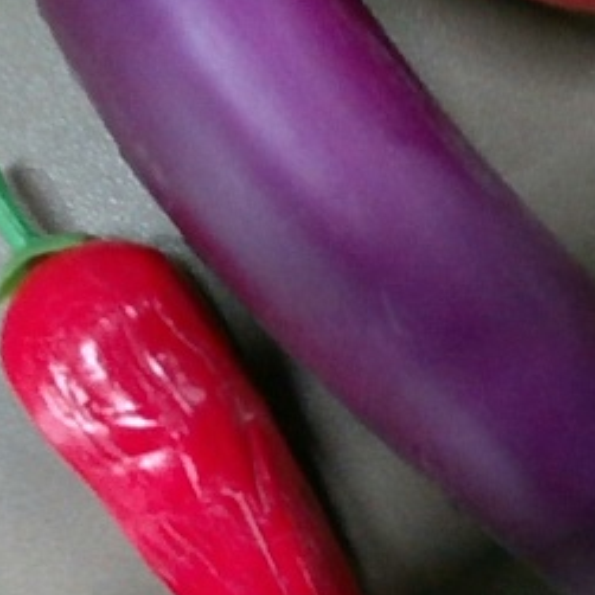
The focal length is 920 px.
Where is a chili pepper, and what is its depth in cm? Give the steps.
Location: (126, 375)
Edge pixels: (150, 565), (301, 477)
Size in pixels = sqrt((301 - 150)**2 + (565 - 477)**2) = 175 px
Real size ~ 2.6 cm
Depth = focal length * real size / size in pixels = 920 * 2.6 / 175 = 13.7 cm
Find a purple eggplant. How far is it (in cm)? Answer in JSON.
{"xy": [247, 84], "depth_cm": 12.2}
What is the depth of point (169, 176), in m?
0.127
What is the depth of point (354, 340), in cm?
12.8
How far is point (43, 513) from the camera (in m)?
0.157
